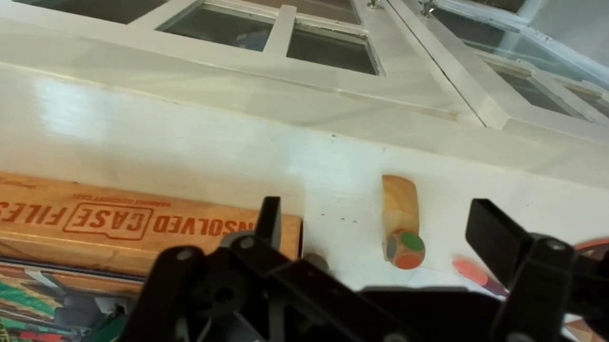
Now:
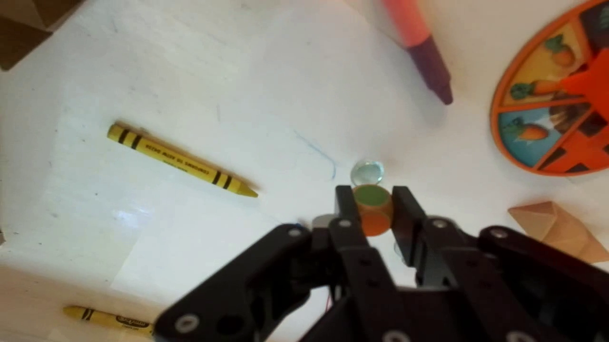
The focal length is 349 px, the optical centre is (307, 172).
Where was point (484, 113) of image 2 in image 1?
hidden
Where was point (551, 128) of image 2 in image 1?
hidden
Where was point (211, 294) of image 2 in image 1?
on the gripper
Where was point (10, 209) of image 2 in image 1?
out of view
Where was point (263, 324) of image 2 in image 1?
on the gripper
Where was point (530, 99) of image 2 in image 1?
hidden
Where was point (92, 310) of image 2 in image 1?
out of view
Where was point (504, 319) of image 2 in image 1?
on the gripper
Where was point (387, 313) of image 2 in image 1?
on the gripper
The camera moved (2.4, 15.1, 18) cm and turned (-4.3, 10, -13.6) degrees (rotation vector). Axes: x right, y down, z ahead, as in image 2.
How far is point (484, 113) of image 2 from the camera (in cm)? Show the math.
In image 1: hidden, so can't triangulate
Depth by eye ≈ 17.2 cm
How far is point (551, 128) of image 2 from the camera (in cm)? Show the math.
In image 1: hidden, so can't triangulate
Depth by eye ≈ 17.3 cm
